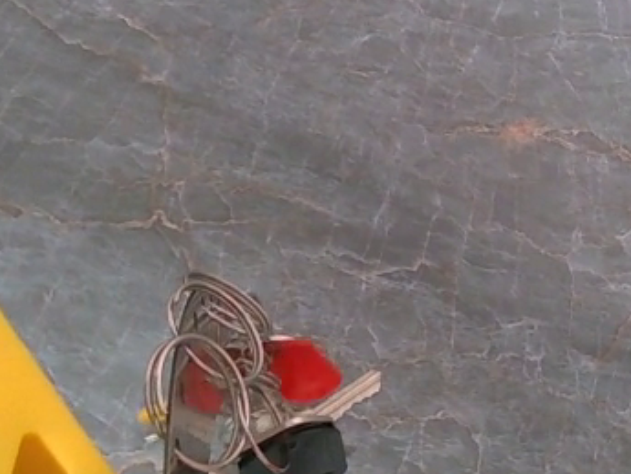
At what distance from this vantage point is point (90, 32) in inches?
13.25

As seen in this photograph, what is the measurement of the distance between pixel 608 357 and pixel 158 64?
225 millimetres

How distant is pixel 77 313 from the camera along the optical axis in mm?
282

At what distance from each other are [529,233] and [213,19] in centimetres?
17.1

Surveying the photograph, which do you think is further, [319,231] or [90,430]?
[319,231]

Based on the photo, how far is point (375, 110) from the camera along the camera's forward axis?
30.8 cm

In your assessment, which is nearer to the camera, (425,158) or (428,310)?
(428,310)

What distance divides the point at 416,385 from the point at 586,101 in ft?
0.48

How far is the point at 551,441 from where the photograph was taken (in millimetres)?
245

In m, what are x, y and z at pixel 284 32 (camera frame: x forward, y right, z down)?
(0.329, -0.013, -0.091)

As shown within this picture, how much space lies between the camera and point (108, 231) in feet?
0.97

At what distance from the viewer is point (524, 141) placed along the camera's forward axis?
296 mm

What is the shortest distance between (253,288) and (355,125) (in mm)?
83

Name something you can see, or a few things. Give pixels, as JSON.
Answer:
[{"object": "keys", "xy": [293, 374]}]

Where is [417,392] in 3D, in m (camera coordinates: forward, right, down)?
(0.257, 0.038, 0.057)

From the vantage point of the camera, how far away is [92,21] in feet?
1.11

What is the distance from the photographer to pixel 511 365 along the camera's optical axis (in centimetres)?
25.8
